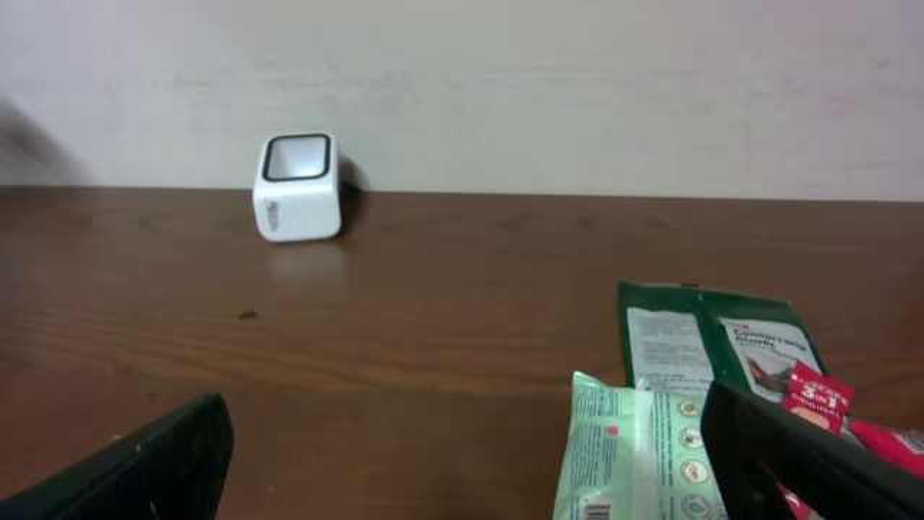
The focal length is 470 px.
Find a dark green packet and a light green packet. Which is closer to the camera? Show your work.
Dark green packet: at (703, 334), depth ≈ 34.8 cm
Light green packet: at (637, 470), depth ≈ 24.0 cm
Comparison: 24.0 < 34.8
Answer: light green packet
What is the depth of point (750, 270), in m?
0.444
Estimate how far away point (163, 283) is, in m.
0.446
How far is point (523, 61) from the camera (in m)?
0.525
